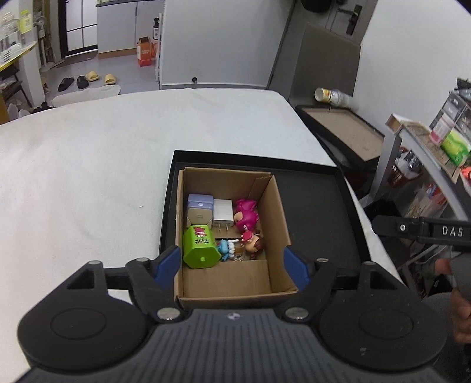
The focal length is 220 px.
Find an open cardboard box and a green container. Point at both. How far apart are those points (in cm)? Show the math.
Open cardboard box: pixel (278, 224), depth ≈ 33.2 cm
Green container: pixel (199, 246), depth ≈ 30.5 cm
Gap in the image plane ≈ 12.2 cm
Depth gap = 33.2 - 30.5 = 2.7 cm
Straight-line distance = sqrt(gap in the image plane^2 + depth gap^2) = sqrt(12.2^2 + 2.7^2) = 12.5 cm
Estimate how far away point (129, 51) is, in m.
2.02
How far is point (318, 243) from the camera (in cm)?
41.8
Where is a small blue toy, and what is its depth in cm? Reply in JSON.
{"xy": [224, 249], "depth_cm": 34.7}
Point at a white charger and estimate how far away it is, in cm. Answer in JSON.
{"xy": [223, 216], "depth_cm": 38.1}
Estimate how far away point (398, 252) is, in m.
0.71
